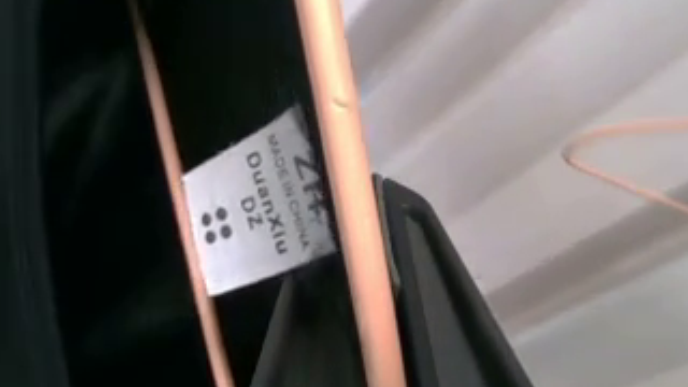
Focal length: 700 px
pixel [600, 99] camera depth ... 106.7 cm
depth reading for pixel [551, 205] ... 114.2 cm
pixel [398, 56] distance from lens ... 140.4 cm
pixel [426, 158] distance from pixel [551, 205] ... 27.7 cm
dist pixel [398, 56] to pixel [521, 250] ... 46.7 cm
